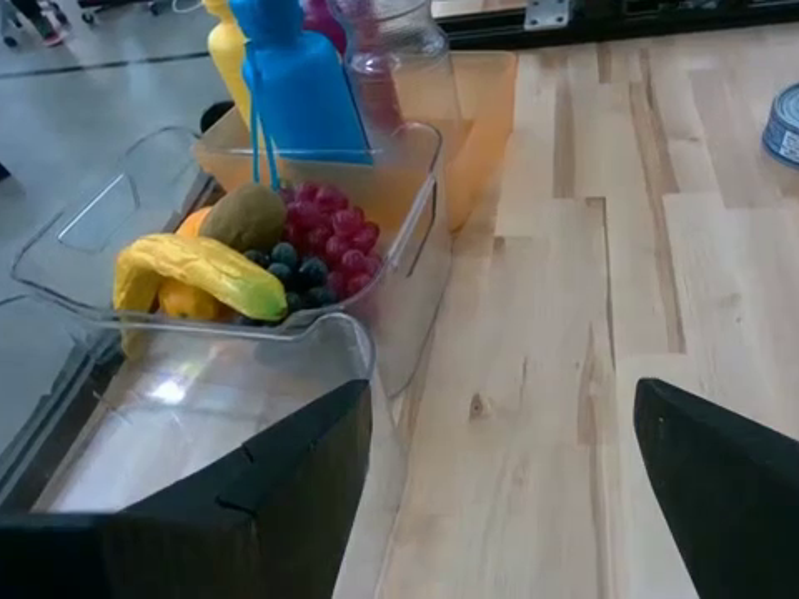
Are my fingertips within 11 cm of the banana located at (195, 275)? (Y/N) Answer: N
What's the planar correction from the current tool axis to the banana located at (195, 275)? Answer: 16.1 cm left, then 3.4 cm down
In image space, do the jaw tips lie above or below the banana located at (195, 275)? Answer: below
